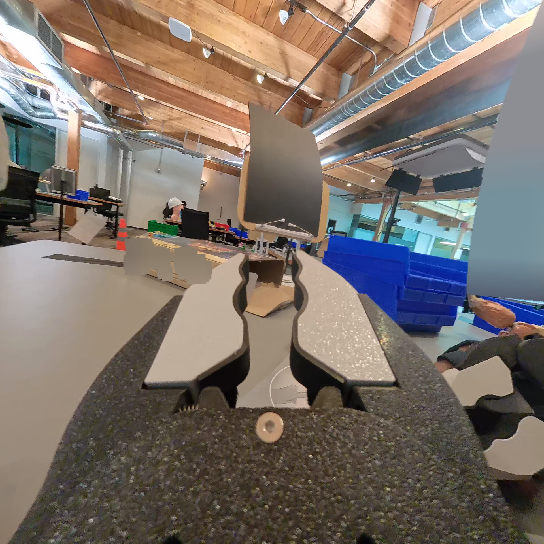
<question>the point at (276, 362) or the point at (479, 420) nearer to camera</question>
<answer>That would be the point at (479, 420).</answer>
<question>Of the point at (437, 33) and the point at (53, 175), which is a longer way from the camera?</question>
<answer>I think the point at (53, 175).</answer>
<question>Depth difference? the point at (405, 106) vs. the point at (427, 22).</question>
<answer>Around 0.50 m, I think.</answer>
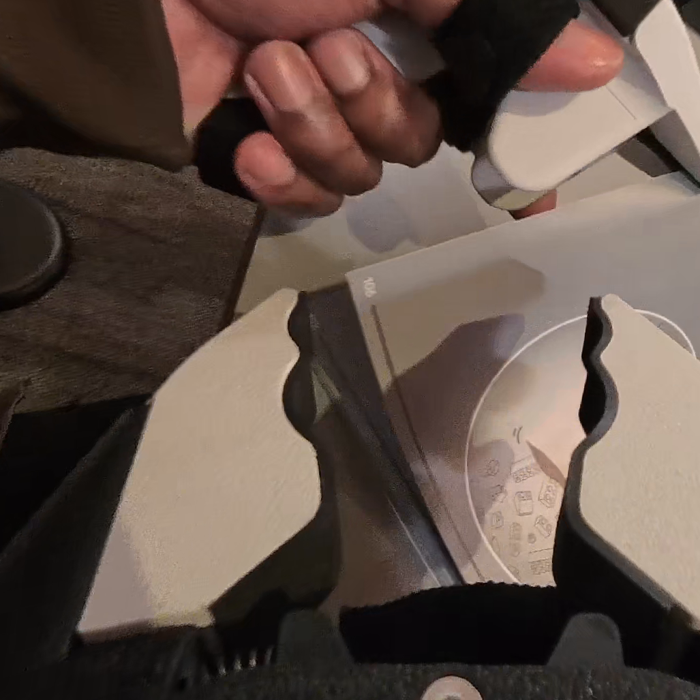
<question>the point at (693, 229) or the point at (201, 490) nearer to camera</question>
<answer>That would be the point at (201, 490).</answer>
<question>Of the point at (688, 208) and the point at (317, 470), which is a longer way from the camera?</question>
<answer>I think the point at (688, 208).</answer>
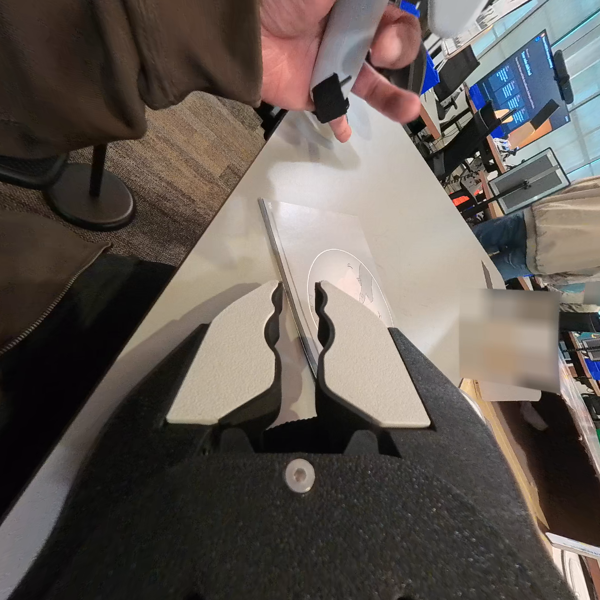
<question>the point at (284, 22) or the point at (6, 228) nearer to camera</question>
<answer>That would be the point at (284, 22).</answer>
<question>Of the point at (515, 237) and the point at (265, 333), which is a longer way from the camera?</question>
<answer>I think the point at (515, 237).</answer>
